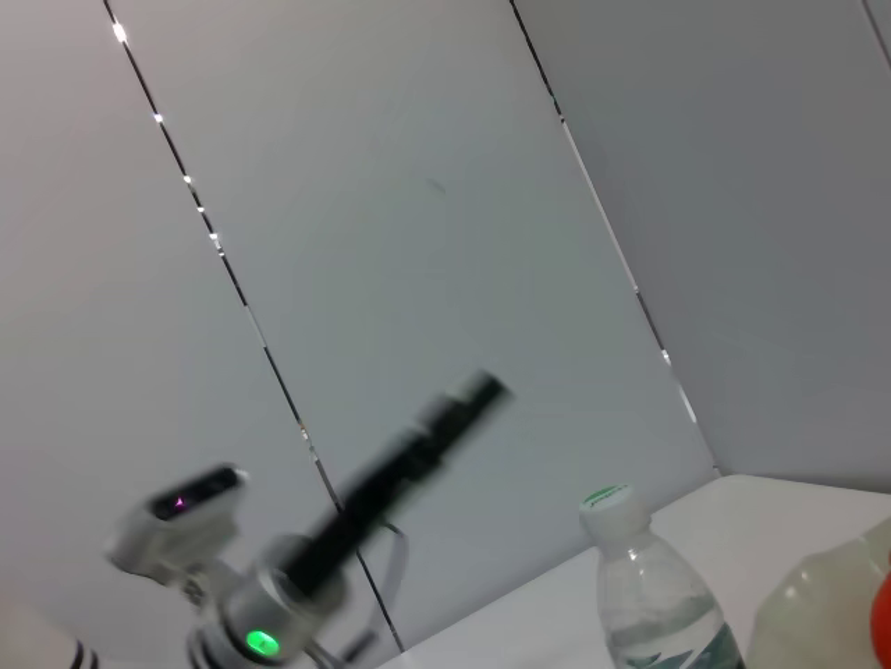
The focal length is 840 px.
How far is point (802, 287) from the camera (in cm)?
72.2
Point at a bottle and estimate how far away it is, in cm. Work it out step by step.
Location: (660, 612)
Opposite edges: (599, 606), (694, 570)
Size in the image = √((694 − 599)² + (606 − 570)²) = 102 px
Actual size ≈ 5.0 cm
Distance = focal length × actual size ÷ size in the image = 840 × 5.0 ÷ 102 = 41.2 cm
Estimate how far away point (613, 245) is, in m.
0.947
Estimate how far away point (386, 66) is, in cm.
90.0
